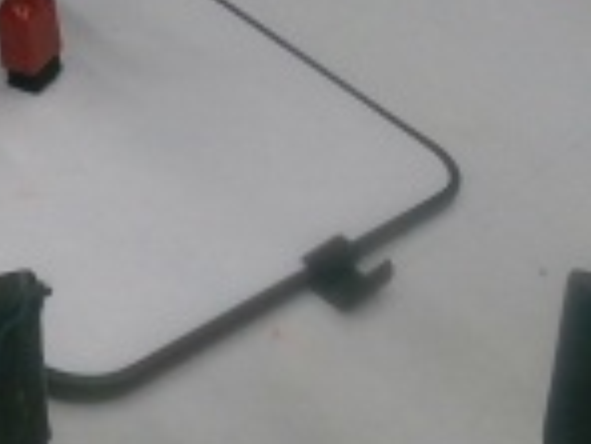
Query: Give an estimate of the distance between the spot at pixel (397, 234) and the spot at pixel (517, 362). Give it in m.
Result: 0.049
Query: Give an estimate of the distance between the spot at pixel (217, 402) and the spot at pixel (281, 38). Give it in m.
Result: 0.166
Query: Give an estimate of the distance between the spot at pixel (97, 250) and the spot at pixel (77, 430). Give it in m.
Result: 0.051
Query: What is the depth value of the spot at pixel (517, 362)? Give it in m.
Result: 0.224
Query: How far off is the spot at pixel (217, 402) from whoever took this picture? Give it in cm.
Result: 18.7
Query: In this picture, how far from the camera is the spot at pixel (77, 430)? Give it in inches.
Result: 6.7
